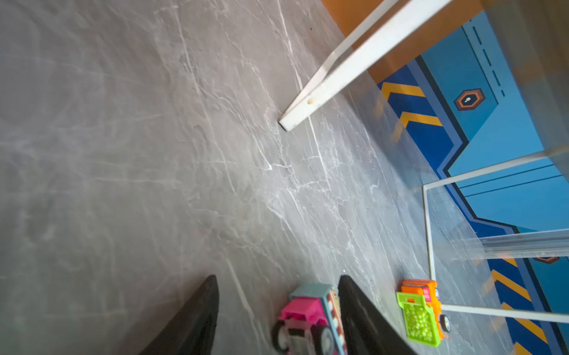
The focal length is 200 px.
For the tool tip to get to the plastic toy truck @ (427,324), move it 13.8 centimeters to the right, 11.1 centimeters down and 4.0 centimeters forward.
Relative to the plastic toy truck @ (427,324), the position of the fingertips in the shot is higher.
